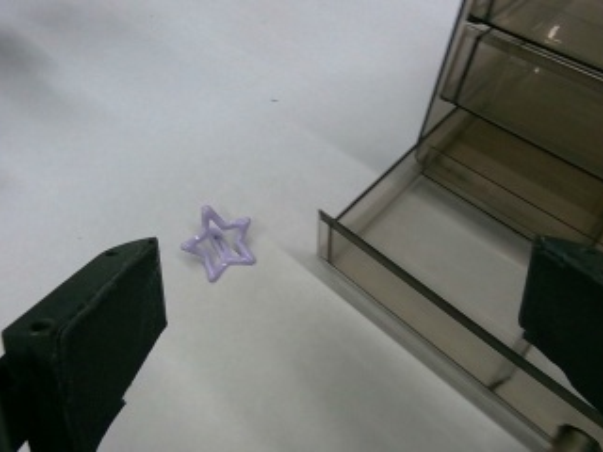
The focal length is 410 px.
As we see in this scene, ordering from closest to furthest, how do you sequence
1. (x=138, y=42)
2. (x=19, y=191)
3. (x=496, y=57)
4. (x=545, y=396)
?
(x=545, y=396), (x=496, y=57), (x=19, y=191), (x=138, y=42)

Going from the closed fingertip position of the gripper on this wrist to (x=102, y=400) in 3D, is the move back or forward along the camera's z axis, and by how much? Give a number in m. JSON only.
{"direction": "back", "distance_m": 0.046}

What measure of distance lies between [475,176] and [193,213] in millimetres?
124

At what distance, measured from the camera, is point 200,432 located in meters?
0.129

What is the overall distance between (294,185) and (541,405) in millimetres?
126

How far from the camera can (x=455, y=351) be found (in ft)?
0.449

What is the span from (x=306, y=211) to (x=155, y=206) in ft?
0.222

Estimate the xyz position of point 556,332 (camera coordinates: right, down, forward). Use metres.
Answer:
(0.051, 0.021, 0.080)

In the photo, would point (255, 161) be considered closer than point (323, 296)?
No

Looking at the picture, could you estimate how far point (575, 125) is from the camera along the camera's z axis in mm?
138

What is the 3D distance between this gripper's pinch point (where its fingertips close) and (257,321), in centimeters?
5.6

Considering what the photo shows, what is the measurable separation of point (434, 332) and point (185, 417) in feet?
0.283

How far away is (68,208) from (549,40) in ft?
0.650

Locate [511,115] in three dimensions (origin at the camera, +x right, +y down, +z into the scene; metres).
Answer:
(0.079, -0.041, 0.152)

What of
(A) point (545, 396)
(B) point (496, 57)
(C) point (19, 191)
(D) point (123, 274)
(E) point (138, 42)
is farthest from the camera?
(E) point (138, 42)

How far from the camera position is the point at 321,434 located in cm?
12.9

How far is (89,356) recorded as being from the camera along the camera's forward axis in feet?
0.205

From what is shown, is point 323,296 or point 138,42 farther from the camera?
point 138,42

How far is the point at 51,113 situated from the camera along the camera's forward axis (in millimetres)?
222

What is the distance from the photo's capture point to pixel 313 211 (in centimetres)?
18.3

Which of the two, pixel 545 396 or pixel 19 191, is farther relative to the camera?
pixel 19 191

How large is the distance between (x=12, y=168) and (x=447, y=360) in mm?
212

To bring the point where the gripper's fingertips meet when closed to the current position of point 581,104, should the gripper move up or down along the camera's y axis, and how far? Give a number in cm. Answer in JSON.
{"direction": "up", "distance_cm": 4.7}

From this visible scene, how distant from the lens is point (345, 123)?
21.9cm

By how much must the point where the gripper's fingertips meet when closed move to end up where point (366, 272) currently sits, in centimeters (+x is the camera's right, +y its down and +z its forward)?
(1.3, 1.0, 3.3)

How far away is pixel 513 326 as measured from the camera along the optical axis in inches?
5.92

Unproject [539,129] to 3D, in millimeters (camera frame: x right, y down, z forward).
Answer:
(87, -35, 147)
